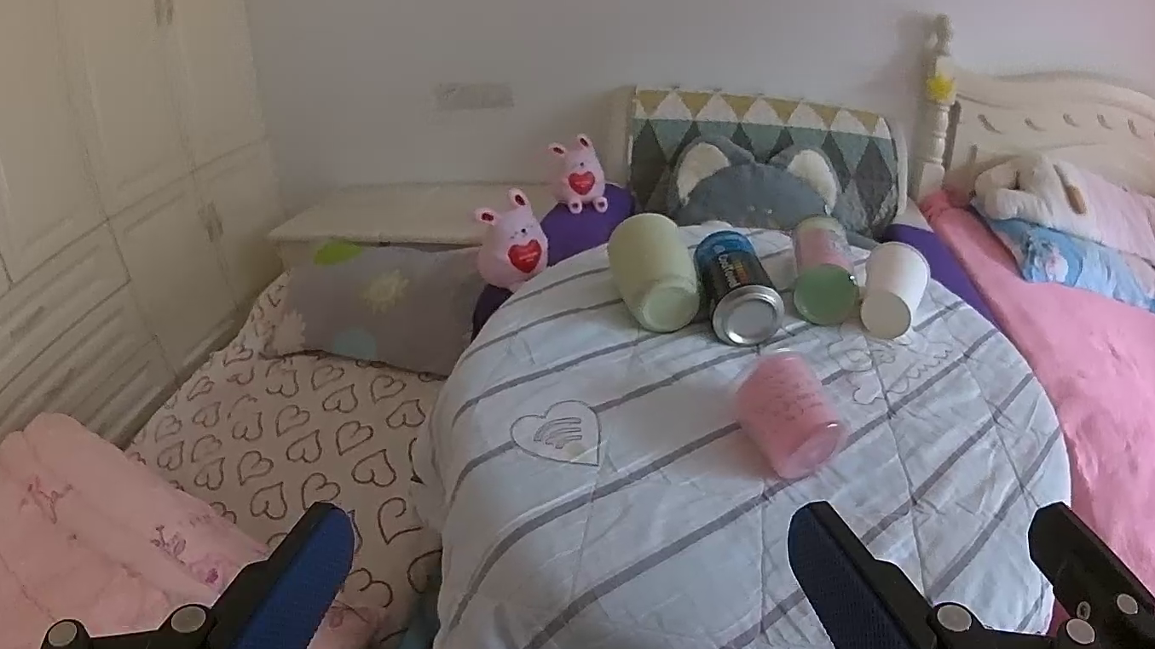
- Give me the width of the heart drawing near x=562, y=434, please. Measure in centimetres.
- Close to 6.4 cm.
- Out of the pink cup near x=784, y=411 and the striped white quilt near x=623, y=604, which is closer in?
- It looks like the striped white quilt is nearer.
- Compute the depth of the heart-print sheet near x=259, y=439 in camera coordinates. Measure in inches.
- Looks like 39.5 in.
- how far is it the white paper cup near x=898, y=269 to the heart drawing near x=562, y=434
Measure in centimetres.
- They're about 35.9 cm apart.
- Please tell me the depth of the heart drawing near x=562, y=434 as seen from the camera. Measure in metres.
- The camera is 0.370 m from the heart drawing near x=562, y=434.
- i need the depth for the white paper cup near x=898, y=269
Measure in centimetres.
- It's roughly 43.1 cm from the lens.
